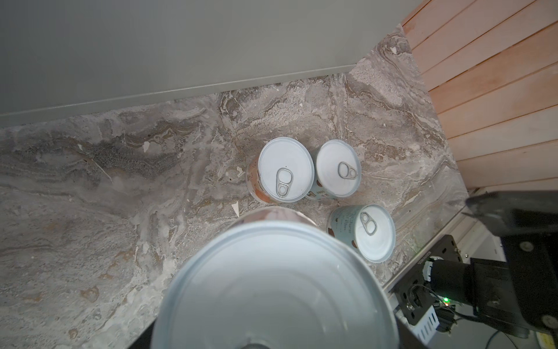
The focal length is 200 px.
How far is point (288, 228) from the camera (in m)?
0.060
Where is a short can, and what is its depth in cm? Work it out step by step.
Pixel: (338, 176)
Edges: (332, 198), (339, 140)
Span in pixels = √((339 − 332)² + (198 − 140)²) = 58 px
Physical span ≈ 7.7 cm
Depth = focal length × physical span / span in pixels = 200 × 7.7 / 58 = 26.6 cm
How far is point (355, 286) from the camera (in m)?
0.061
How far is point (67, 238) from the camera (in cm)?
20.0
